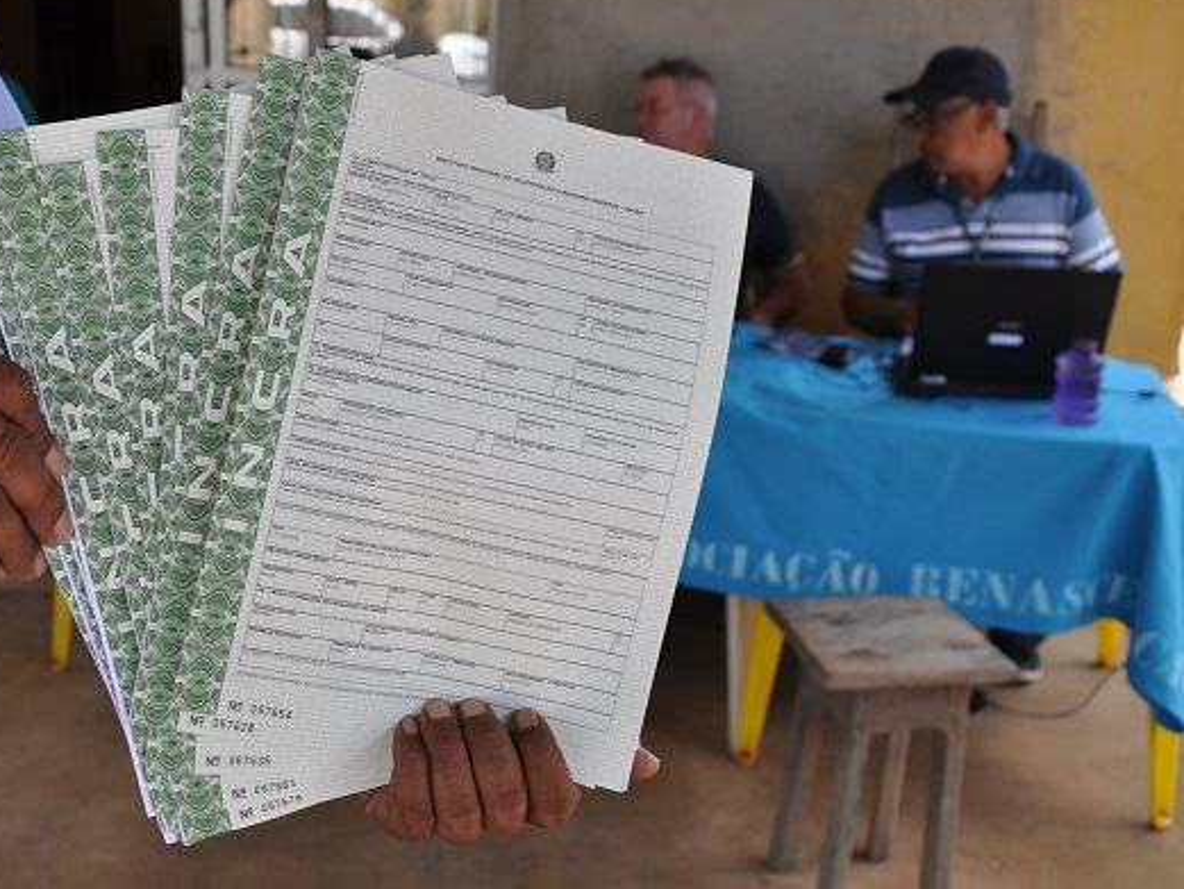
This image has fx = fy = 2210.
(1) Of the man wearing cap @ [971, 212] and the water bottle, which sits deeper in the scene?
Solution: the man wearing cap
(2) What's the camera-distance offset of the baseball cap @ [957, 78] beyond the spot at pixel [444, 701] in m?
Solution: 2.17m
(3) Give me the depth of the laptop computer. Report lengths in m.
Solution: 3.66m
